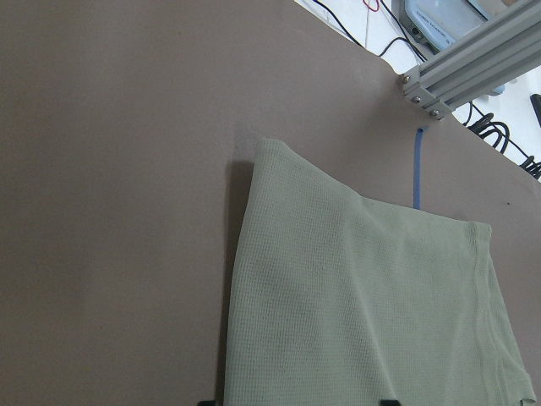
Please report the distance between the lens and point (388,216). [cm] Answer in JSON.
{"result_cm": 38}
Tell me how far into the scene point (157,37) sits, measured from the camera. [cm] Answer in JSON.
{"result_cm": 29}
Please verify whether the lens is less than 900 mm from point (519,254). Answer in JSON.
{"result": true}
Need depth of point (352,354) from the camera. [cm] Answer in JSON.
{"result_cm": 30}
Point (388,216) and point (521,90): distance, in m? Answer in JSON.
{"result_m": 0.81}
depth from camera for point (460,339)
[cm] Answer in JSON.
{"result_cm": 38}
